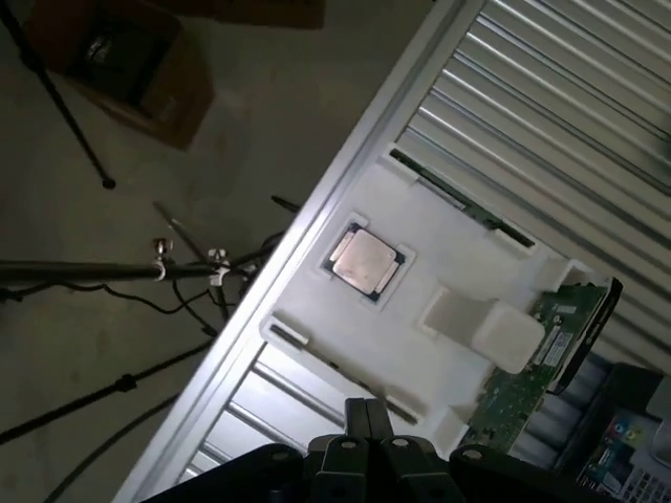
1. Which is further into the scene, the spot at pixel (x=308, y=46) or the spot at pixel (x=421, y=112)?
spot at pixel (x=308, y=46)
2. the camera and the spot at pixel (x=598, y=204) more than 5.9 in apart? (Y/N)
Y
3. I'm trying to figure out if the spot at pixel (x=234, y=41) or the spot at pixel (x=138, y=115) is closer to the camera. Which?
spot at pixel (x=138, y=115)
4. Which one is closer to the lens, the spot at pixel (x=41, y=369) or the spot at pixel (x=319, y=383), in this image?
spot at pixel (x=319, y=383)
